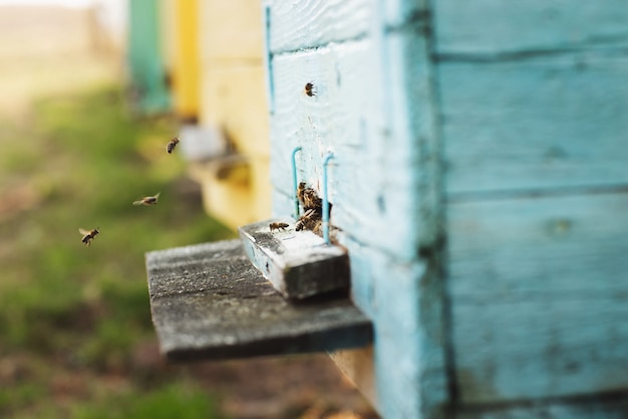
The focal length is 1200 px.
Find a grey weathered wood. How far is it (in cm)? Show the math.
Pixel: (239, 308)
Endpoints: (148, 286), (369, 339)
Size in pixels = √((369 − 148)² + (339 − 286)²) = 227 px
True size ≈ 18.0 cm
Distance from the camera = focal length × true size / size in pixels = 1200 × 18.0 / 227 = 95.2 cm
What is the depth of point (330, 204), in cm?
105.5
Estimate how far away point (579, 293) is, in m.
0.89
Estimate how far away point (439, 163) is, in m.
0.86
